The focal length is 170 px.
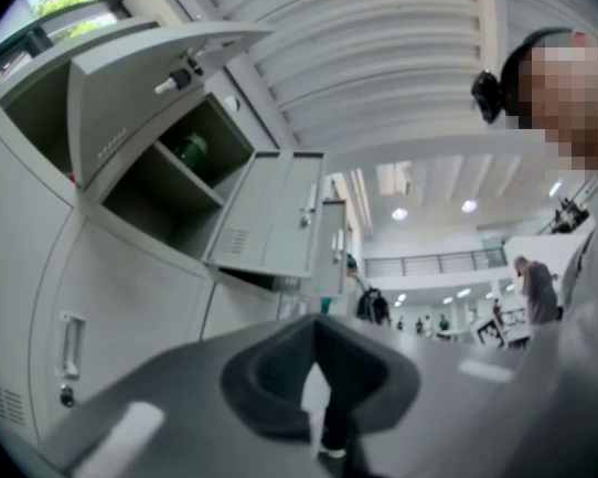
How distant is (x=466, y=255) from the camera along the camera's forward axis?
14.558 feet

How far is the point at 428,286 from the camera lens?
491.7cm

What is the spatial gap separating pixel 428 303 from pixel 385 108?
750.3 centimetres

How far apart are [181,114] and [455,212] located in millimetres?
7152

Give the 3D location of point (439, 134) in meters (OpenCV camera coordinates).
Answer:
(1.137, -0.861, 0.944)

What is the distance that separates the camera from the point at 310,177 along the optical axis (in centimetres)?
46.0

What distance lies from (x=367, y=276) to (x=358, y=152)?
19.456ft

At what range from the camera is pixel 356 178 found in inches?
165.24

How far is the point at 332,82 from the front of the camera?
99.7 centimetres

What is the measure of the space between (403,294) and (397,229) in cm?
259.7

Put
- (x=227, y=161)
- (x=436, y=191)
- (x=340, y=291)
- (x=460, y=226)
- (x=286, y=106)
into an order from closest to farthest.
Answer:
(x=340, y=291) → (x=227, y=161) → (x=286, y=106) → (x=436, y=191) → (x=460, y=226)

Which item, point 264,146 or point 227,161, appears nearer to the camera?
point 227,161

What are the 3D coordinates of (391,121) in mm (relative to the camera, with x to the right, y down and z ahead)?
(818, -1063, 1176)

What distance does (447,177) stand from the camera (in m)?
3.497

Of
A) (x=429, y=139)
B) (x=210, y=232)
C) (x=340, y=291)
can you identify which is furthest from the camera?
(x=429, y=139)

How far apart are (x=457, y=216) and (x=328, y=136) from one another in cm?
632.2

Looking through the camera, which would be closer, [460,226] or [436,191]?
[436,191]

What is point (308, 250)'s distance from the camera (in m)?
0.358

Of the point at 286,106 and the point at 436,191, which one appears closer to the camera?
the point at 286,106

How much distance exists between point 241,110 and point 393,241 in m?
6.708

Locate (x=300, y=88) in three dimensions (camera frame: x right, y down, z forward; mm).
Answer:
(-8, -1245, 1092)

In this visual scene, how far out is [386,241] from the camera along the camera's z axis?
6262 millimetres

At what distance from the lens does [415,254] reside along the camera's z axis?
17.757 feet
